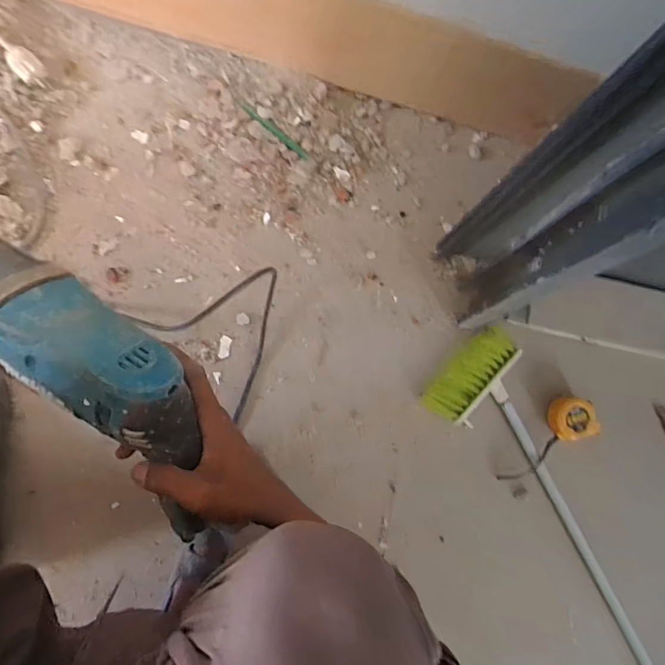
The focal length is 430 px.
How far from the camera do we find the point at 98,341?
11.19 inches

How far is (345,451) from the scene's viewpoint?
25.11 inches

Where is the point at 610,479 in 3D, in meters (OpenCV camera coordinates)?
(0.475, 0.251, 0.728)

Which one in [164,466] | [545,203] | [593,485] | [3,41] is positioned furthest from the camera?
[593,485]

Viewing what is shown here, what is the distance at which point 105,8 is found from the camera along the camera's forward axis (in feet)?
1.885

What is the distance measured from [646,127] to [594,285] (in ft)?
1.471

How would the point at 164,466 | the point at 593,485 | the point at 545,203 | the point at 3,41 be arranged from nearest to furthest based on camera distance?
the point at 164,466 < the point at 545,203 < the point at 3,41 < the point at 593,485

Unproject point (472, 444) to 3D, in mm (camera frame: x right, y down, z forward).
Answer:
(218, 175, 664)

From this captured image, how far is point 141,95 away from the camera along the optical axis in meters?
0.627

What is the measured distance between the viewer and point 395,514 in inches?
25.18

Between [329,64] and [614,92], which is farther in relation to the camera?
[329,64]

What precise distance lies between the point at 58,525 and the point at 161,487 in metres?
0.375

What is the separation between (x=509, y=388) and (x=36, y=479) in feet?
2.258

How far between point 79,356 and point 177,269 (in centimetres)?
36.2

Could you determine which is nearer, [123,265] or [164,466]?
[164,466]

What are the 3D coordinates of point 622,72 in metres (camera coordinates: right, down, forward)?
(0.220, -0.196, 0.323)

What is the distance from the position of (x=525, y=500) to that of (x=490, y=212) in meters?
0.448

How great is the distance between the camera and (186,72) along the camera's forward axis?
0.635 meters

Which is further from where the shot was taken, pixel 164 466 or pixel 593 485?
pixel 593 485

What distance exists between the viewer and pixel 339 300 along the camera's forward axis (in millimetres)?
654

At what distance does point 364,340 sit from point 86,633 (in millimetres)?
471

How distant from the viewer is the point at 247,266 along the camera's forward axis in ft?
2.075

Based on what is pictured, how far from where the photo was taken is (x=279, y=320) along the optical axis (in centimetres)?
63.3
